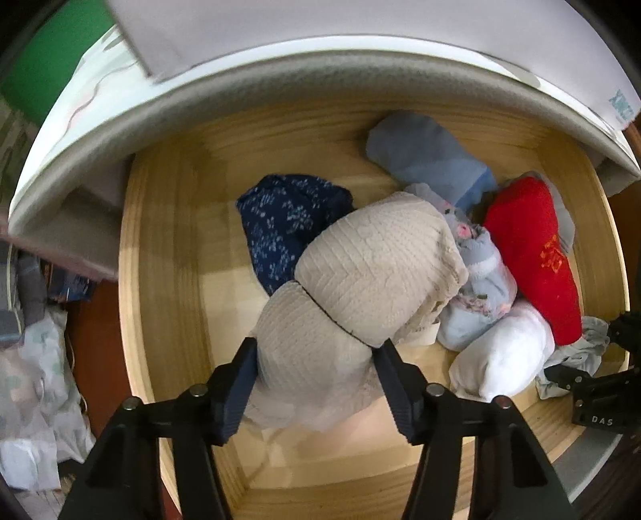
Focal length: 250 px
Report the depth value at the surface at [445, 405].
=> 2.4 inches.
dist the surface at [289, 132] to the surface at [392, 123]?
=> 2.8 inches.
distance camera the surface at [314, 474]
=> 5.1 inches.
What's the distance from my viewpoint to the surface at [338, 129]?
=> 5.8 inches.
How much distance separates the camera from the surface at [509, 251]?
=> 5.1 inches.
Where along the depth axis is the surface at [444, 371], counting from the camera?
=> 5.6 inches.
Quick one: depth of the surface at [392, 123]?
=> 5.6 inches.
